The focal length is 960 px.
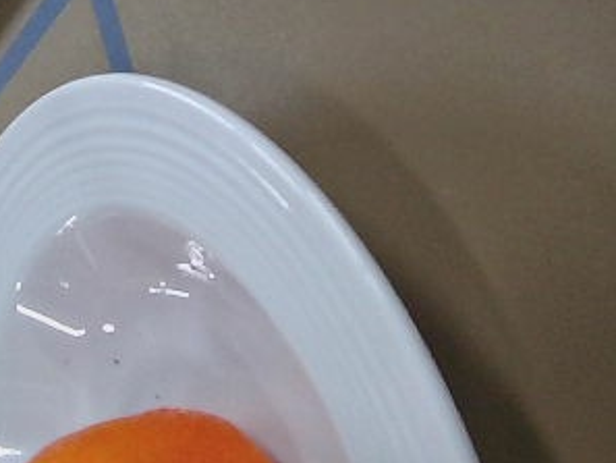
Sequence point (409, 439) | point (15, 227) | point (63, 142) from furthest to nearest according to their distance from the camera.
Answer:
point (15, 227) → point (63, 142) → point (409, 439)

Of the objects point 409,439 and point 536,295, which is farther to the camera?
point 536,295

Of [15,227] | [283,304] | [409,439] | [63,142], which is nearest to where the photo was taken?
[409,439]

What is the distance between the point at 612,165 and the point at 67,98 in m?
0.12

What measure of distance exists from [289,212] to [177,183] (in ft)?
0.12

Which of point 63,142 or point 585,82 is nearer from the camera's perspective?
point 585,82

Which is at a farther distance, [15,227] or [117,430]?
[15,227]

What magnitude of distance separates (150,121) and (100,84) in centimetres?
2.0

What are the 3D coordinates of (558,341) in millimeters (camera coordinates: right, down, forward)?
(41, 18, 168)

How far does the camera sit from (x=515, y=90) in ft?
0.56

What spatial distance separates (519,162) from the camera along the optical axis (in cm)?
17.0

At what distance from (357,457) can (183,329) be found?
8.2 centimetres

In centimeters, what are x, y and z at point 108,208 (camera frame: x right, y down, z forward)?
(-4.6, -0.5, 21.9)

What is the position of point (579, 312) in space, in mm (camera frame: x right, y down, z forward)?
(44, 13, 165)

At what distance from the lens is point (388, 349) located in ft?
0.48

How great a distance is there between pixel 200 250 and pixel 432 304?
0.05 m

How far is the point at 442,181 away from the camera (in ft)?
0.60

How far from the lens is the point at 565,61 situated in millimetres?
162

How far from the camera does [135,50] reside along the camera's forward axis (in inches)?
10.17

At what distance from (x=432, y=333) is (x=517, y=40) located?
0.06 metres

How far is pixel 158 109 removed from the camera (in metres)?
0.19

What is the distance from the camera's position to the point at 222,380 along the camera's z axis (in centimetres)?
22.1

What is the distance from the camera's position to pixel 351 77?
0.20 m
